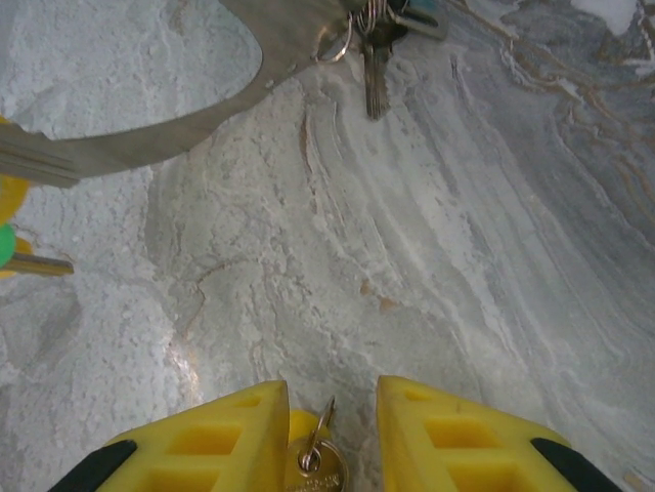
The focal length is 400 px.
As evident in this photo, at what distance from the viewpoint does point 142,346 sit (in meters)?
0.121

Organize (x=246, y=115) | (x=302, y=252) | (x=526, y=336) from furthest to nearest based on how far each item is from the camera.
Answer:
1. (x=246, y=115)
2. (x=302, y=252)
3. (x=526, y=336)

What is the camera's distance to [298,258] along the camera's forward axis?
0.122 metres

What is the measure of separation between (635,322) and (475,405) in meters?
0.056

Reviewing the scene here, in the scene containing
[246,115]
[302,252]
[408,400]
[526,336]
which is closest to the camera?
[408,400]

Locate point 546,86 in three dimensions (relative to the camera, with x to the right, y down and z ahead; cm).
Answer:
(7.0, -5.1, 12.8)

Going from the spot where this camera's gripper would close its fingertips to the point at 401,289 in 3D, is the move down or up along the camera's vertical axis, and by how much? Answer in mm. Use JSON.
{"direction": "up", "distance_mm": 23}

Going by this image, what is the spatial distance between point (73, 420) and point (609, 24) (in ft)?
0.691

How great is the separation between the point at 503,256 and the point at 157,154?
0.397 ft

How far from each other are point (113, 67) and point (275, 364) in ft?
0.483

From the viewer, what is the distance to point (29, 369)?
0.125 meters

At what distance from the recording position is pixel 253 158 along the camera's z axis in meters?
0.139

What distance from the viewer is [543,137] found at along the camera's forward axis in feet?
0.399

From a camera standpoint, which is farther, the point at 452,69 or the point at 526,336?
the point at 452,69

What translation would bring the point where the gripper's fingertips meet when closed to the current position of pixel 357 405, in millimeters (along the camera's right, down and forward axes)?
(6, 6, 11)

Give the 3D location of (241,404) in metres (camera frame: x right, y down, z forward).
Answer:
(-0.017, 0.031, 0.079)

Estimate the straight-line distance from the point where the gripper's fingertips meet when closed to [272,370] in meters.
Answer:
0.025

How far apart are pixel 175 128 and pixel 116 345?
0.077 meters

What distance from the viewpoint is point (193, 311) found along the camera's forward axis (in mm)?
122

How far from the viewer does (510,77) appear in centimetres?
13.1

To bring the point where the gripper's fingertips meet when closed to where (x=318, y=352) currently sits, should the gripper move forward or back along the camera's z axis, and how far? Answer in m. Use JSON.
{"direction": "forward", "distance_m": 0.018}

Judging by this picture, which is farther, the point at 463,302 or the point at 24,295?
the point at 24,295

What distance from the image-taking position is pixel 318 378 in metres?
0.108

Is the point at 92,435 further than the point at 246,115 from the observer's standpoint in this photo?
No

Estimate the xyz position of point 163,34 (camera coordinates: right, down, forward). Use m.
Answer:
(-0.072, -0.092, 0.172)

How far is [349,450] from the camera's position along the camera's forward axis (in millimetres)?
100
